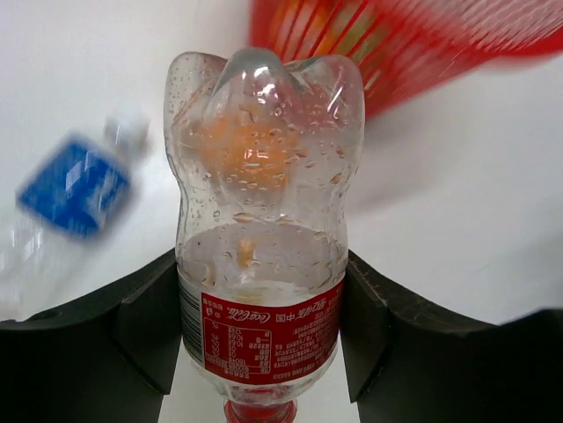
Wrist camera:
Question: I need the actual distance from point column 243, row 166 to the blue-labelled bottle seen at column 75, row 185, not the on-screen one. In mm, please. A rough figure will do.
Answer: 221

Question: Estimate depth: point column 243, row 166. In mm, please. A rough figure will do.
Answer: 99

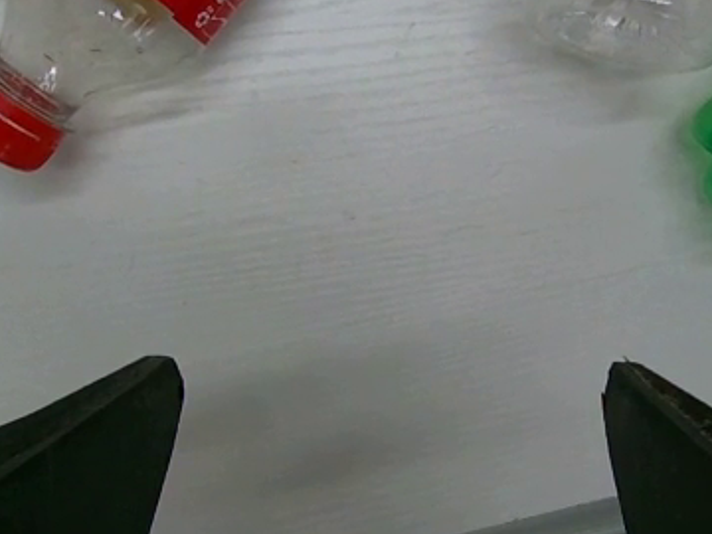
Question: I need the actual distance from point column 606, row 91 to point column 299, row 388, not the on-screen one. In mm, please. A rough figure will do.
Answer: 154

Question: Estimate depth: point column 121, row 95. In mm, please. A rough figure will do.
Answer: 260

